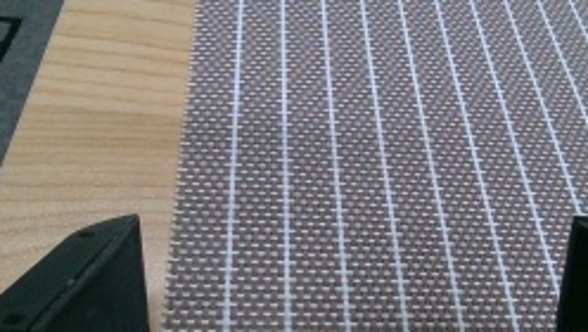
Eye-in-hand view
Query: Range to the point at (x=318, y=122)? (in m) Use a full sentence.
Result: From where the picture was taken, the point at (x=318, y=122) is about 0.139 m away.
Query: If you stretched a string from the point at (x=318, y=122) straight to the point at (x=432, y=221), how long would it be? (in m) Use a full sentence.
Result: Going straight from the point at (x=318, y=122) to the point at (x=432, y=221) covers 0.040 m.
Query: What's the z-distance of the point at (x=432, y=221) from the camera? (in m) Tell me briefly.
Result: The camera depth at the point at (x=432, y=221) is 0.125 m.
